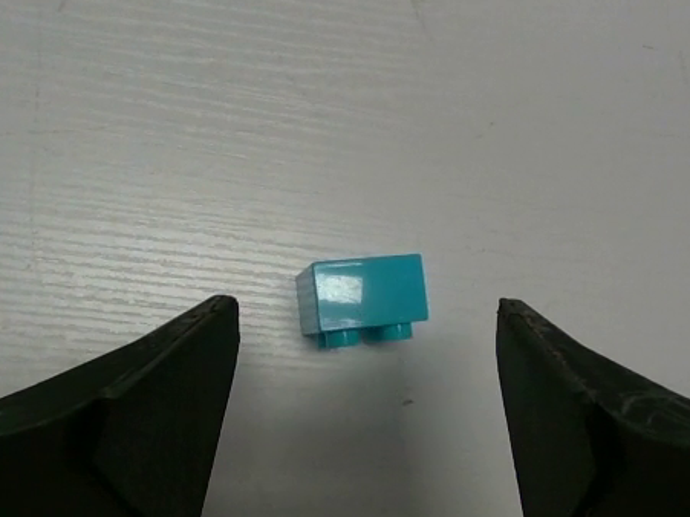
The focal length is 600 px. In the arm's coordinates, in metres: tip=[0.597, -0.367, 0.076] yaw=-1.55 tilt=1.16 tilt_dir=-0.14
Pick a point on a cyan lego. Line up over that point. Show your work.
Cyan lego: pixel (369, 299)
Going straight down, the gripper lands at: (349, 318)
Offset right in the image ≈ 0.006 m
Offset up in the image ≈ 0.006 m
Image right, in the arm's axes = (cos(yaw), sin(yaw)) = (cos(-1.55), sin(-1.55)) = (0.021, -1.000)
Image up, in the arm's axes = (-sin(yaw), cos(yaw)) = (1.000, 0.021)
Move = offset right · image right + offset up · image up = 0.006 · (0.021, -1.000) + 0.006 · (1.000, 0.021) = (0.006, -0.006) m
New position = tip + move = (0.597, -0.367) + (0.006, -0.006) = (0.603, -0.373) m
Distance to move = √(0.006² + (-0.006)²) = 0.008 m
Already lined up (within 0.02 m)? 0.008 < 0.02, so yes
